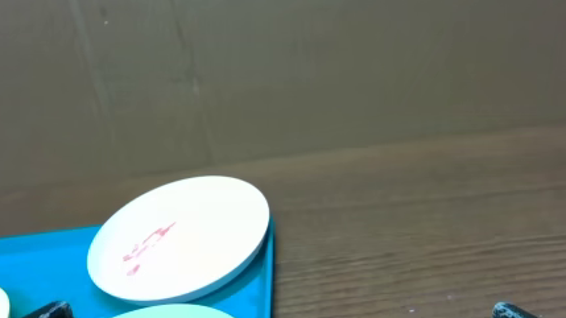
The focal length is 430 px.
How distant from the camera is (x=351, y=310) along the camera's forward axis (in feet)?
1.086

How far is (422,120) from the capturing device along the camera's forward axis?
591mm

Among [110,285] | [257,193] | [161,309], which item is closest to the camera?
[161,309]

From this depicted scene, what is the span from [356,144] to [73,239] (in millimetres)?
388

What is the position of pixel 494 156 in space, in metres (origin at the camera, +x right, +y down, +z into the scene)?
(0.255, -0.003, 0.516)

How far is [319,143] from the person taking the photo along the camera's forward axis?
617 millimetres

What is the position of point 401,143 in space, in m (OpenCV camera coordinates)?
(0.165, -0.022, 0.596)

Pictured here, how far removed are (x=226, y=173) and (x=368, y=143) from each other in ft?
0.677

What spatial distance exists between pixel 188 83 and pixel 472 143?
391mm

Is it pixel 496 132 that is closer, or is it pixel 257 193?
pixel 257 193

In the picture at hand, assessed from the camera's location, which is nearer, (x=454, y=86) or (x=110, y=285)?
(x=110, y=285)

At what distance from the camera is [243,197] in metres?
0.469

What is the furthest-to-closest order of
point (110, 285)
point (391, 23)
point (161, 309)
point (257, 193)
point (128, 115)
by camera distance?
point (128, 115), point (391, 23), point (257, 193), point (110, 285), point (161, 309)

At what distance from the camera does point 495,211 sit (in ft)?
1.367

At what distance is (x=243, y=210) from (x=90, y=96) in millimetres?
321

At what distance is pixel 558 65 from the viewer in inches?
21.46

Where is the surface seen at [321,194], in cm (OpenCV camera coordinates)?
(4.5, 4.2, 50.3)

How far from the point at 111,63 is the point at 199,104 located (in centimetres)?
13.3

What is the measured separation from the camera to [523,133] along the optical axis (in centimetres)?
55.8

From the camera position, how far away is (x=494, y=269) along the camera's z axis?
346 millimetres

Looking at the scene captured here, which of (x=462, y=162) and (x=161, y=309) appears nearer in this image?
(x=161, y=309)

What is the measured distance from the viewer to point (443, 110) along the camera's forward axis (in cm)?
58.3

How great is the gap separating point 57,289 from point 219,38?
1.166 ft
